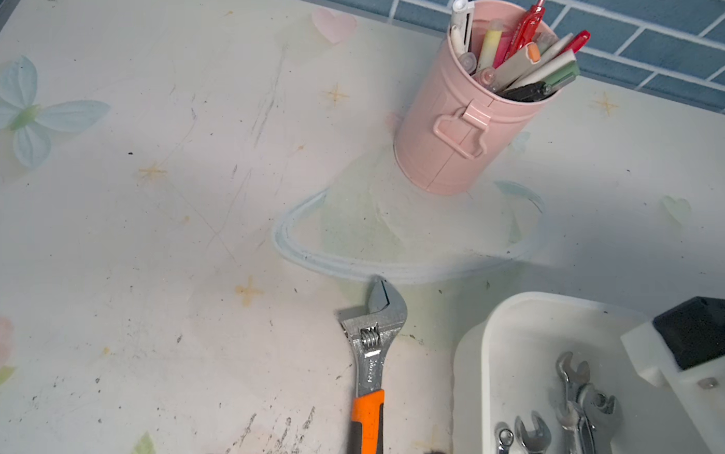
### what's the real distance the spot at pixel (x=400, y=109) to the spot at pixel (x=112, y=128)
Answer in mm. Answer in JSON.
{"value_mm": 287}

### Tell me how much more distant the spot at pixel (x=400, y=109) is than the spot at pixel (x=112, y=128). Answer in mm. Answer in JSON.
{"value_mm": 87}

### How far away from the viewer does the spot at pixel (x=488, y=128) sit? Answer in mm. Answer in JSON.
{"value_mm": 279}

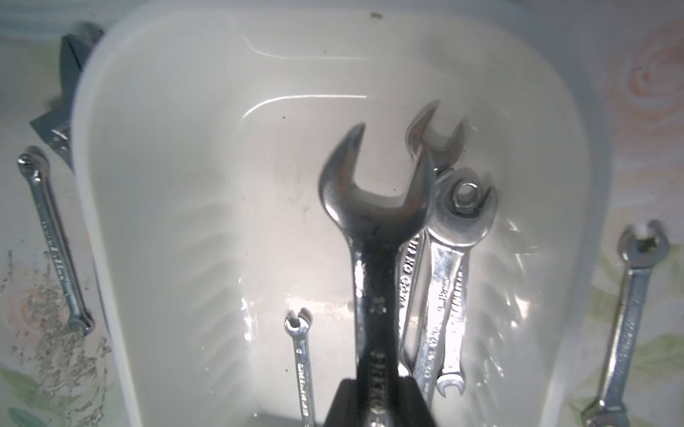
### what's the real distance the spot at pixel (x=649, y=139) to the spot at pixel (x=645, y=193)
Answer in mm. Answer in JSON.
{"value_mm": 24}

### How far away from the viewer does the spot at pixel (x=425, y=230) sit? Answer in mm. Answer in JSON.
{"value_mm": 152}

